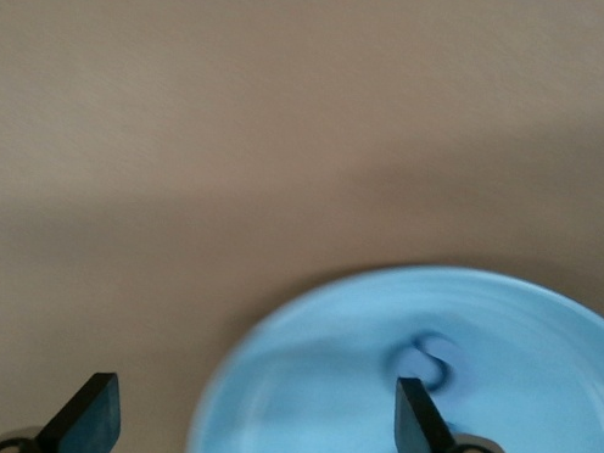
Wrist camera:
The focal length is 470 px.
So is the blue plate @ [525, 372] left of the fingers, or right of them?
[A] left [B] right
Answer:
B
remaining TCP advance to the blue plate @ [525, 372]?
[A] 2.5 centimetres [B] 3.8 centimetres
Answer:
A
